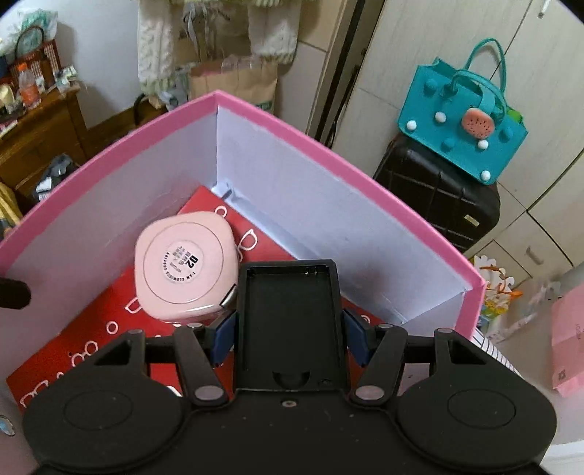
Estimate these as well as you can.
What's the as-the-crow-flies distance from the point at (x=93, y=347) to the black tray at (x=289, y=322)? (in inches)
6.1 inches

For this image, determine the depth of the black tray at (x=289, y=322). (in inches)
5.2 inches

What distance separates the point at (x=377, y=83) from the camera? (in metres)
0.695 metres

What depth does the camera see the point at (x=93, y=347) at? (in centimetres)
15.8 centimetres

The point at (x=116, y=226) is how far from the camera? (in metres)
0.157 metres

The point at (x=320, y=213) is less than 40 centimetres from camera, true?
yes

